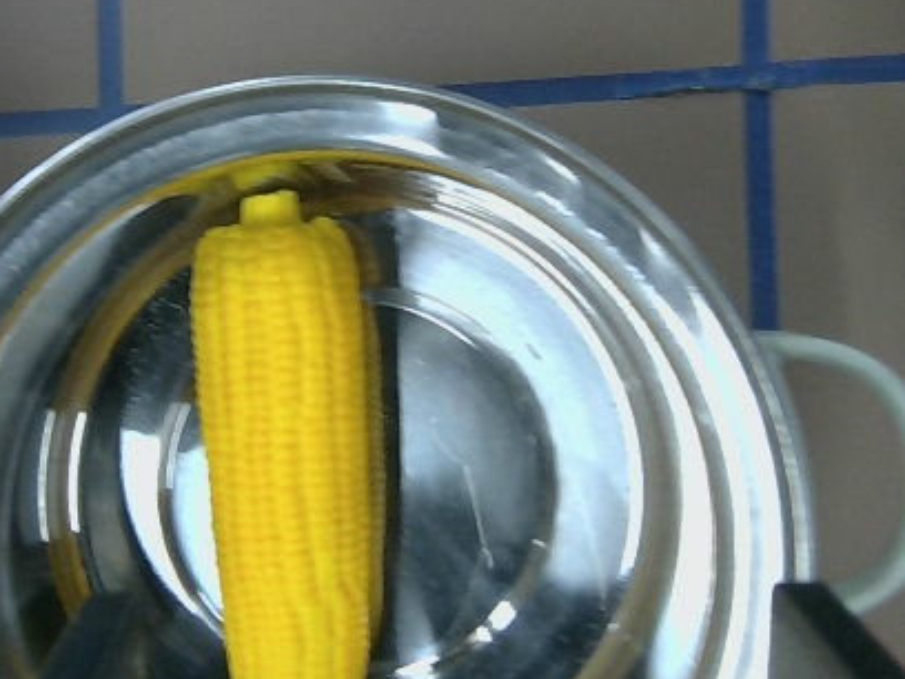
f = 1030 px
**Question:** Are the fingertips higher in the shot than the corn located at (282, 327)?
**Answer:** No.

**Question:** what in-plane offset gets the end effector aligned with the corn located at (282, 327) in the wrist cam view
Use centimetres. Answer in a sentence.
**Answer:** The offset is 3.9 cm to the left and 1.9 cm up.

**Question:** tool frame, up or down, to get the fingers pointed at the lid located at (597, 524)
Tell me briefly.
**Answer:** Shift down.

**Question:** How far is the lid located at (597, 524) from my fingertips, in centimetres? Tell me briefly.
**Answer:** Distance is 17.9 cm.

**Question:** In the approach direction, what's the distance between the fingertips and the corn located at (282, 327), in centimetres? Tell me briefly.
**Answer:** 13.5 cm or so.

